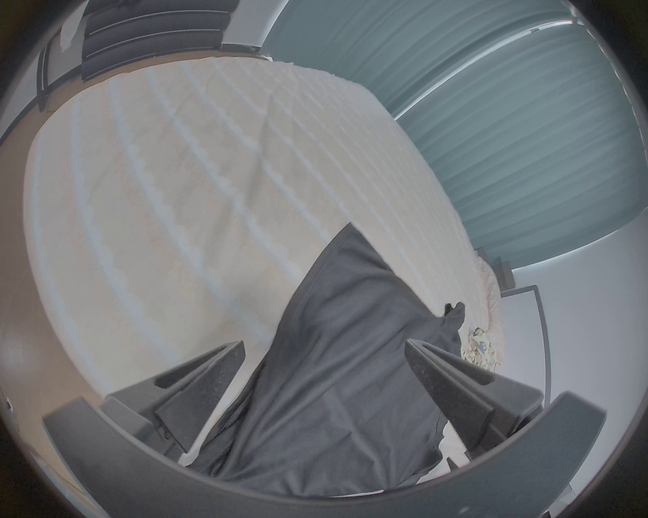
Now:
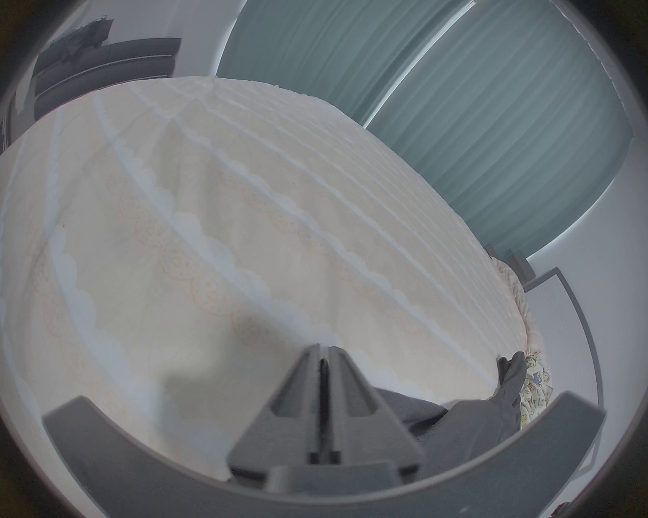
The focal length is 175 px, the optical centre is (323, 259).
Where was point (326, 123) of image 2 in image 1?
[367, 121]
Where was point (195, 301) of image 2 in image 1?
[326, 200]
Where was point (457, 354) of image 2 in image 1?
[413, 270]
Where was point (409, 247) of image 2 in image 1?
[399, 213]
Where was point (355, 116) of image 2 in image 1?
[389, 107]
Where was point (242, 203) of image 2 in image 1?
[335, 172]
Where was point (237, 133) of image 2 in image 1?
[324, 131]
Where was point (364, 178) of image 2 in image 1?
[384, 169]
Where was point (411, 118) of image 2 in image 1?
[438, 121]
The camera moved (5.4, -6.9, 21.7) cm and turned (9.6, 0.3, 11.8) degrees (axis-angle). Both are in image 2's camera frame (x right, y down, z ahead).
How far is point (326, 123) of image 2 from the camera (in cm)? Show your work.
Match in image 1: (367, 121)
Lens distortion: too large to triangulate
Depth ~ 41.7 cm
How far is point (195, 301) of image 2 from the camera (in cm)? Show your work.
Match in image 1: (326, 200)
Lens distortion: too large to triangulate
Depth ~ 7.6 cm
